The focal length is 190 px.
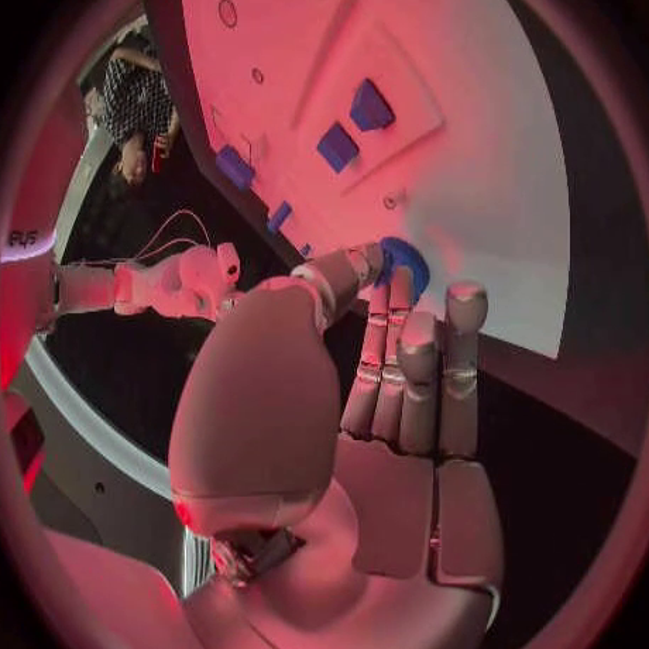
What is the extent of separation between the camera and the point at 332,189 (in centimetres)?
16.9

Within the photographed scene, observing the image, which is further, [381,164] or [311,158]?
[311,158]

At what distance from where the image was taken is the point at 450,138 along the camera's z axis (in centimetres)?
6.8

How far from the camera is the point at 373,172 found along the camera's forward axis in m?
0.12

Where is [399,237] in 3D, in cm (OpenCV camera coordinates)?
(7.0, -6.6, 16.5)

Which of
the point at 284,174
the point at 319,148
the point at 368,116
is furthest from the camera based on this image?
the point at 284,174

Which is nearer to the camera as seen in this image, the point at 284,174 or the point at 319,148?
the point at 319,148

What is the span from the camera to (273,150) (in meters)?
0.18

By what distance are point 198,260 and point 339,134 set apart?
12.17 inches

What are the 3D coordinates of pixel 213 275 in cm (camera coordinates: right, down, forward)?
(-19.7, -6.9, 30.5)

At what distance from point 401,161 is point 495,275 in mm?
95

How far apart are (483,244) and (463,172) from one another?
0.149 feet

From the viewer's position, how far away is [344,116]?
94mm

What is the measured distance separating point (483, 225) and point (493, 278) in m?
0.04

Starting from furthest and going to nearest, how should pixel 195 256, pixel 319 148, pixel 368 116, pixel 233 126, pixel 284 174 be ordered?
pixel 195 256 → pixel 284 174 → pixel 233 126 → pixel 319 148 → pixel 368 116

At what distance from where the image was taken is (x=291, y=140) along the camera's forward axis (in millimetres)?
148

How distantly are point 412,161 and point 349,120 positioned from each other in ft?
0.15

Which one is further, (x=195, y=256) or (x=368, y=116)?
(x=195, y=256)

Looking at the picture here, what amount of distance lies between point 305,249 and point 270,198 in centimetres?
9.3

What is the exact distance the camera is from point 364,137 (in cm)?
9.7

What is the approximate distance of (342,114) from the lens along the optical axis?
3.73 inches

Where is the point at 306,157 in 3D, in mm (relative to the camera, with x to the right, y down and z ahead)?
(-17, -126, 154)

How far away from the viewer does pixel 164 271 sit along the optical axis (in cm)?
30.5
